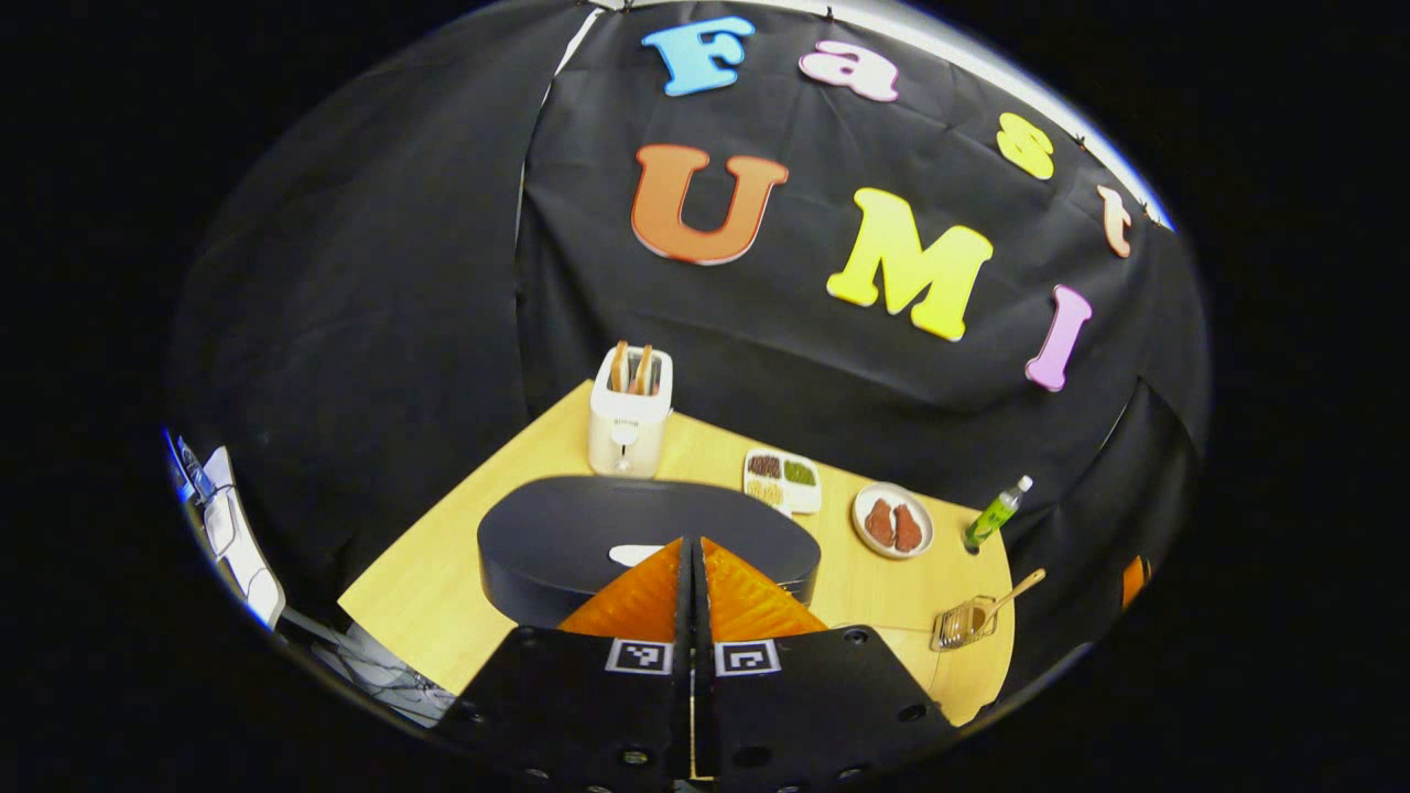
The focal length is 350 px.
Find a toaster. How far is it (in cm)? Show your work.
Location: (629, 416)
Edges: (591, 410), (668, 415)
Apparent size = √((668 − 591)² + (415 − 410)²) = 77 px
True size ≈ 10.6 cm
Distance from the camera = focal length × true size ÷ apparent size = 350 × 10.6 ÷ 77 = 48.2 cm
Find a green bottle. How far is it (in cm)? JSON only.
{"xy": [976, 530], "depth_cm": 50.2}
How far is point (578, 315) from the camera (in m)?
0.766
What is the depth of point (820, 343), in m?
0.692
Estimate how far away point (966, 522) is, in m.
0.585
